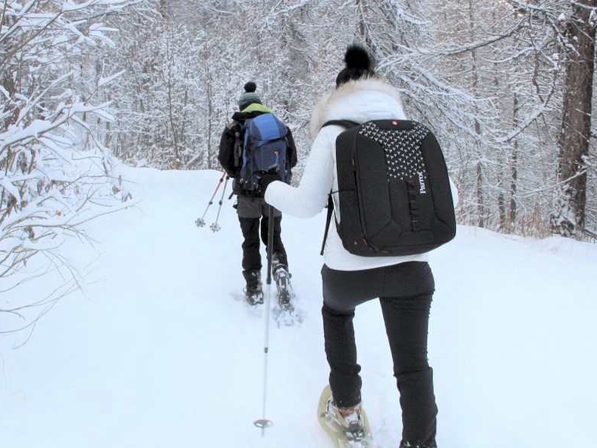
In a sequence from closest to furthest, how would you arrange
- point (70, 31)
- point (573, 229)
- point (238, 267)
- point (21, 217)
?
point (21, 217)
point (70, 31)
point (238, 267)
point (573, 229)

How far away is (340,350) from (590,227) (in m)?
9.02

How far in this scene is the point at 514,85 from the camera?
15689mm

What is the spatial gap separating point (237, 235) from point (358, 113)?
4.69 metres

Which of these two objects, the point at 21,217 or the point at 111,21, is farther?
the point at 111,21

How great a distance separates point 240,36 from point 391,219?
1487 cm

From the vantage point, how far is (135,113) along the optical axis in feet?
42.0

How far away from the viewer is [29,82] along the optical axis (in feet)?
17.3

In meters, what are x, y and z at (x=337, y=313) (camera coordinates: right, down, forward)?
(0.19, 0.45, 2.60)

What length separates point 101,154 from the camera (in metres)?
3.20

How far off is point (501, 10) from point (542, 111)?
305cm

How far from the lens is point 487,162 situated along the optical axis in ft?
41.7

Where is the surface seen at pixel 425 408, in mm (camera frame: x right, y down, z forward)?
(553, 810, 2363)

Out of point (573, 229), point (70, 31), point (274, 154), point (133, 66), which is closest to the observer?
point (70, 31)

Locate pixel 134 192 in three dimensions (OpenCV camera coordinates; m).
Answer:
(-2.56, -0.49, 7.73)

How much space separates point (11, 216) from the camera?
8.99 ft

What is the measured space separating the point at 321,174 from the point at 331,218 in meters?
0.27

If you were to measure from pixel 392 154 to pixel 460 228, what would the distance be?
17.2 feet

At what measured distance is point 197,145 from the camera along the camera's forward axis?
13462mm

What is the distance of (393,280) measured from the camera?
232cm

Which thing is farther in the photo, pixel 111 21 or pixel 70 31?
pixel 111 21

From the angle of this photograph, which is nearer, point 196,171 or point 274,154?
point 274,154

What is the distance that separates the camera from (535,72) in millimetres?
7521
